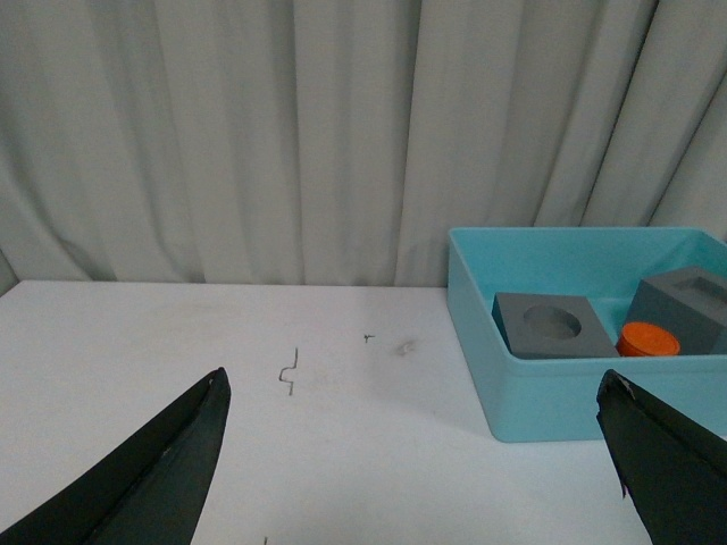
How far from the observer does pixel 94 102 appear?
452 millimetres

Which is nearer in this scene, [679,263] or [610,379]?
[610,379]

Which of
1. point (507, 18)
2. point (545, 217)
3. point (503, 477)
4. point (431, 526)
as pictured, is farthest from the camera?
point (545, 217)

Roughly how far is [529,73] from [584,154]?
112mm

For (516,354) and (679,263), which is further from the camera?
(679,263)

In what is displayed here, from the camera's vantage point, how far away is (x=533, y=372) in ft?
1.108

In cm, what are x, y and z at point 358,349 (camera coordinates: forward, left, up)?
(49.6, 0.5, -7.7)

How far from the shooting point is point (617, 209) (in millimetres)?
537

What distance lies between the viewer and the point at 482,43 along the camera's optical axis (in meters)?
0.423

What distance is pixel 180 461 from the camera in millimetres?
78

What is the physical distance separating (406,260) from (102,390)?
0.362 m

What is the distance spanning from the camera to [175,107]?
45.6 cm

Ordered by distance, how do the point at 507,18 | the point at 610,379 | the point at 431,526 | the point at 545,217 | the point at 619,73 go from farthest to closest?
the point at 545,217 → the point at 619,73 → the point at 507,18 → the point at 431,526 → the point at 610,379

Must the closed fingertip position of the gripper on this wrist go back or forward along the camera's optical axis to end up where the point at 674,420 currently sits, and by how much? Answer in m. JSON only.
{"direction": "back", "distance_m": 0.020}

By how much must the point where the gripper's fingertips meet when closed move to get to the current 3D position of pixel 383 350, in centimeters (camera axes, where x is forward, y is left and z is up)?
(39.3, -1.3, -5.6)

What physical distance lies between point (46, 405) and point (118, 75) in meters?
0.327

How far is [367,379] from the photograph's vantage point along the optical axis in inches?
18.00

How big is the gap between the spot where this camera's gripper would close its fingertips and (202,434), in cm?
4.3

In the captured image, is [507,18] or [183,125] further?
[183,125]

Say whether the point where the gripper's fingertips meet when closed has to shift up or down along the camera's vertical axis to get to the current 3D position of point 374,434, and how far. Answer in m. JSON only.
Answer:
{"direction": "down", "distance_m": 0.116}

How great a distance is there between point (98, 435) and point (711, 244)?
674mm

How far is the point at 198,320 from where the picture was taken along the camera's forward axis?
0.538 m

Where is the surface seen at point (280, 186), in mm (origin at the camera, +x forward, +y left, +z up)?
(517, 95, 105)

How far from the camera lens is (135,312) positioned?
1.804ft

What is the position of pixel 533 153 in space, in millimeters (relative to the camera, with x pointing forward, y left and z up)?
(504, -190, 140)

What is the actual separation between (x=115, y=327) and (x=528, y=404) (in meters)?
0.452

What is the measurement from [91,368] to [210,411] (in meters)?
0.458
